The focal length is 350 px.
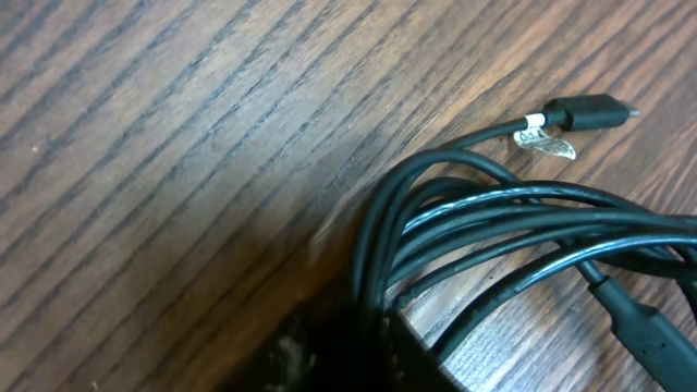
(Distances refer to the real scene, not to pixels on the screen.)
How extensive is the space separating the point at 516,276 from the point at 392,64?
70 millimetres

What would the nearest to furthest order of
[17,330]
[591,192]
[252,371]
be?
[252,371]
[17,330]
[591,192]

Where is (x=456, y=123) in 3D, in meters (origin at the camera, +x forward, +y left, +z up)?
(0.109, -0.033, 0.023)

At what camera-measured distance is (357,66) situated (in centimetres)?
10.4

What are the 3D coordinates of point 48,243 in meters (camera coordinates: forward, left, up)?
(0.087, 0.075, -0.012)

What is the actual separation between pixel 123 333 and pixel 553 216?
119mm

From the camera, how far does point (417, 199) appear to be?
0.329ft

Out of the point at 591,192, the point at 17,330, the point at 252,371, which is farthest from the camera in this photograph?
the point at 591,192

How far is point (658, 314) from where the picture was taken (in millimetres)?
103

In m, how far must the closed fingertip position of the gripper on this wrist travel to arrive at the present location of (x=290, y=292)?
0.02

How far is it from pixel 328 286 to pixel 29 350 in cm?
7.4

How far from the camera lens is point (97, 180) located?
8.9cm

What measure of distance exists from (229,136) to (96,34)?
0.137 ft

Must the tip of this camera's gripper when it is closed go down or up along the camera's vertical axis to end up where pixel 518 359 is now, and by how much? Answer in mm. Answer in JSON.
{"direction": "down", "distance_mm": 18}

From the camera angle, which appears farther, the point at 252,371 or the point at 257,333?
the point at 257,333

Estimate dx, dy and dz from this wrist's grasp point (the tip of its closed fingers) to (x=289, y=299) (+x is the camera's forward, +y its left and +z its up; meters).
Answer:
(0.003, 0.016, 0.005)

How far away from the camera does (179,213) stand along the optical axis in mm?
93

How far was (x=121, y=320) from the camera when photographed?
0.294ft

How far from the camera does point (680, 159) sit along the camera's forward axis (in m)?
0.13

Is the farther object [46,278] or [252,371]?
[46,278]

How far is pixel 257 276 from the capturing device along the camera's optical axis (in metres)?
0.10

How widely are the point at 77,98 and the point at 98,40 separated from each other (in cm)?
1.6

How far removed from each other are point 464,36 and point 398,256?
7.2cm

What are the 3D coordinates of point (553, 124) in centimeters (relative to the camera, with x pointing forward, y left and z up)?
(11.4, -6.6, 2.3)

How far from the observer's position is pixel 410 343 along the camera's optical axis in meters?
0.07

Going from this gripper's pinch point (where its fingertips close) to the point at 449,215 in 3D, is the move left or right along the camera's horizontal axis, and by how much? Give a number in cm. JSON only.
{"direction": "right", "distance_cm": 2.9}
